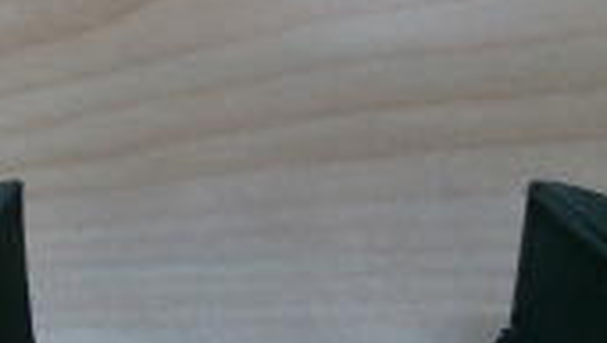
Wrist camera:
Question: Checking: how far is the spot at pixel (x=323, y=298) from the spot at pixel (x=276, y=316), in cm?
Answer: 0.8 cm

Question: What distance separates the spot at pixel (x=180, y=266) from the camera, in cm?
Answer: 13.0 cm

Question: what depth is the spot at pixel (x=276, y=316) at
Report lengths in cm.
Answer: 12.5 cm

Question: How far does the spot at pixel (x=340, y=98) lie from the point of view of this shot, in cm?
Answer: 14.6 cm

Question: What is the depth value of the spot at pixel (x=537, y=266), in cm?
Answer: 9.6 cm

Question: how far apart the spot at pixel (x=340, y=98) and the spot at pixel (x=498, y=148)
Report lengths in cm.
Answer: 2.9 cm

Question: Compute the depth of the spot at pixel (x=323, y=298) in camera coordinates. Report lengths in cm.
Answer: 12.7 cm

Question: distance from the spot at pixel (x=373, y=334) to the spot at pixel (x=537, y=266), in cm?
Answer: 3.6 cm

